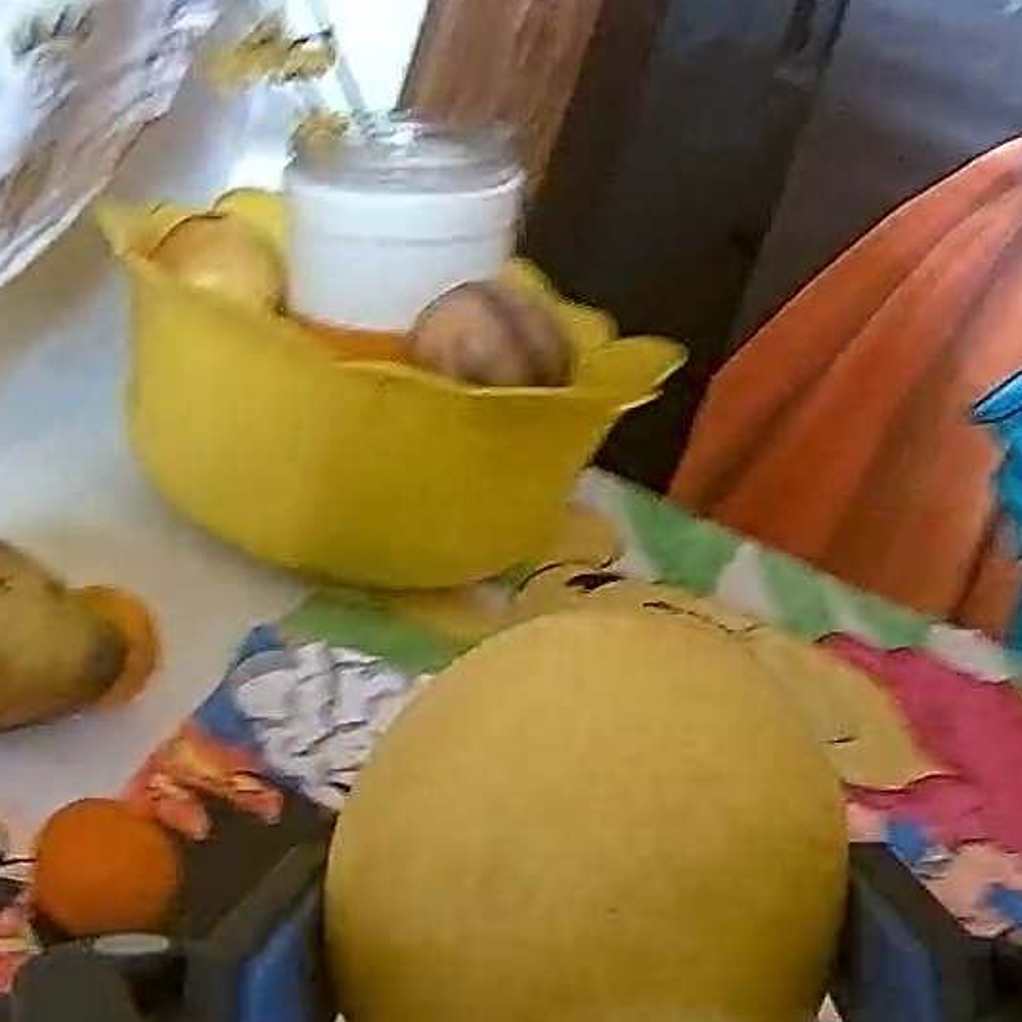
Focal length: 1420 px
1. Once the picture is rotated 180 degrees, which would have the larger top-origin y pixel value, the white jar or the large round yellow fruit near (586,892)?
the white jar
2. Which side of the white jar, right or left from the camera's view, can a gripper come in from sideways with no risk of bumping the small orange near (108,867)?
right
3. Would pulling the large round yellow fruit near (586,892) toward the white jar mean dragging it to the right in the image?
no
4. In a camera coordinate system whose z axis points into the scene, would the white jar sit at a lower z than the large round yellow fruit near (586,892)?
no
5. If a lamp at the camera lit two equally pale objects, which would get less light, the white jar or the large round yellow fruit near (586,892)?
the white jar
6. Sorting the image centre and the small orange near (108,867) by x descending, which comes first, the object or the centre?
the centre
